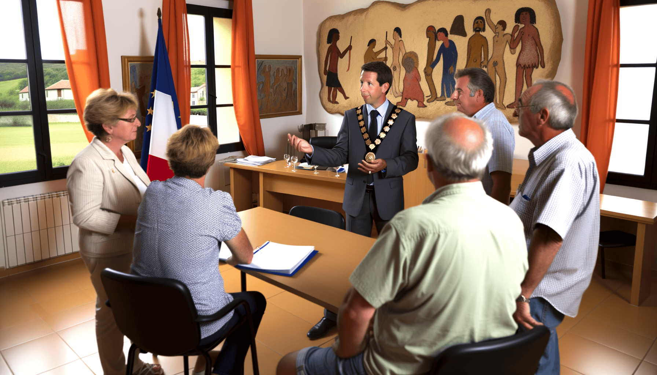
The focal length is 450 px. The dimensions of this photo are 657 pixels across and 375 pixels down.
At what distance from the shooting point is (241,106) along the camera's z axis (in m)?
5.34

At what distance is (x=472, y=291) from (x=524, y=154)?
3.68m

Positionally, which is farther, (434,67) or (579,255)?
(434,67)

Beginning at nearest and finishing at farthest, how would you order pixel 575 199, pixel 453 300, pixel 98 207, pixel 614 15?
pixel 453 300
pixel 575 199
pixel 98 207
pixel 614 15

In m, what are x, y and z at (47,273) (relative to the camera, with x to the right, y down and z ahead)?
(-2.51, 0.77, 3.99)

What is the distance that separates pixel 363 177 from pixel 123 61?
287 centimetres

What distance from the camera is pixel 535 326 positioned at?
4.83 ft

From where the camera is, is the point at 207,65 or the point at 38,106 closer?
the point at 38,106

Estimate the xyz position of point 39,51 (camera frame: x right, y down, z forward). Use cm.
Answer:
(-249, -118, 385)

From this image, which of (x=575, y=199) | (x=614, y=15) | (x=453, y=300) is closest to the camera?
(x=453, y=300)

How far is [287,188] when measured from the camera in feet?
16.2

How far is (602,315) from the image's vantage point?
3.24m

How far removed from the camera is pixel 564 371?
102 inches

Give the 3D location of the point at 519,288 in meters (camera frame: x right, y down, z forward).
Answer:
(0.54, 0.29, 1.26)

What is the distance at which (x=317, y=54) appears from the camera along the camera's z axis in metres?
5.95

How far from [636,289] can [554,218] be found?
2.50 meters

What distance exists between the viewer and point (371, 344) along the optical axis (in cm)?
134

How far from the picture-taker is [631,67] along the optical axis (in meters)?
3.93

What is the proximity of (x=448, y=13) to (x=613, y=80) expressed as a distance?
1.74m

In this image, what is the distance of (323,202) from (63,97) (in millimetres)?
2942

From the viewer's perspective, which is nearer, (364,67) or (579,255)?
(579,255)

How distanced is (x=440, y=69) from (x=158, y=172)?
309 cm

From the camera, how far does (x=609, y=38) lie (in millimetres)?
3676
